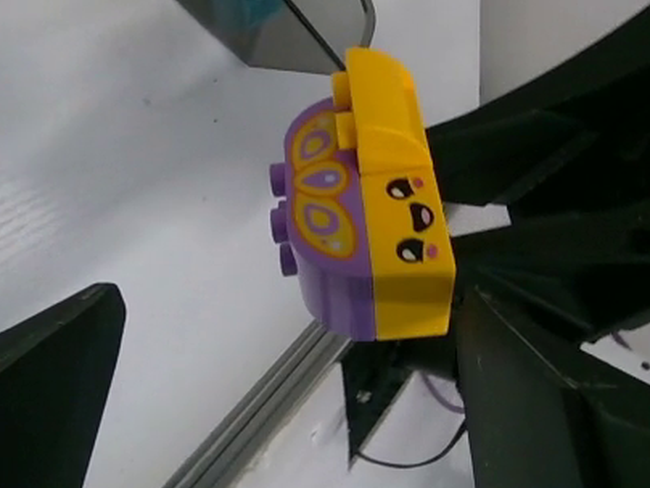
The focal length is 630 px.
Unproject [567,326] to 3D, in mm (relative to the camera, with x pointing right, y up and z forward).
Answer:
(78, -26, 206)

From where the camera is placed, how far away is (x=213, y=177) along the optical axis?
321mm

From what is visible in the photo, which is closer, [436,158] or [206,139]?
[436,158]

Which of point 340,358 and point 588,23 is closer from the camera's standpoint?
point 340,358

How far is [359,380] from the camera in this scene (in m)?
0.508

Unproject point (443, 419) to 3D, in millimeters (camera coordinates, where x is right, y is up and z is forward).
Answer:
(139, -206, 752)

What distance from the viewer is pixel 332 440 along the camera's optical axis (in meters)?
0.495

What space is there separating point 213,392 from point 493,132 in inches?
9.00

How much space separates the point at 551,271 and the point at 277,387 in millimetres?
265

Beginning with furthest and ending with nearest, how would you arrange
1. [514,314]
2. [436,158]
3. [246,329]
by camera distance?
[246,329], [436,158], [514,314]

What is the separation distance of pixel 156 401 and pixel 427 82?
1.127 feet

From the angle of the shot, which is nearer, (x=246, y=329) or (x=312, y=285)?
(x=312, y=285)

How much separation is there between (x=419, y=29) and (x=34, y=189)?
35.0 cm

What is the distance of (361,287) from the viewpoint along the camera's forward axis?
5.83 inches

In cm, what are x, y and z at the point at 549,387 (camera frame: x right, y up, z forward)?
(3.0, -1.9, 8.7)

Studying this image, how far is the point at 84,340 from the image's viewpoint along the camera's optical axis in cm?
12.5

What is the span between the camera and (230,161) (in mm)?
331

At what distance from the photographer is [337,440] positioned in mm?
504

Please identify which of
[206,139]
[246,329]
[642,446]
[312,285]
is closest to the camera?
[642,446]

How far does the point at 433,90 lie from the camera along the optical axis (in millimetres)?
544

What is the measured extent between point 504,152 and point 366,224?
8.4 cm

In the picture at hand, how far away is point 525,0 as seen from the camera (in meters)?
0.640

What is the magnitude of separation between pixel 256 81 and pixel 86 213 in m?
0.125
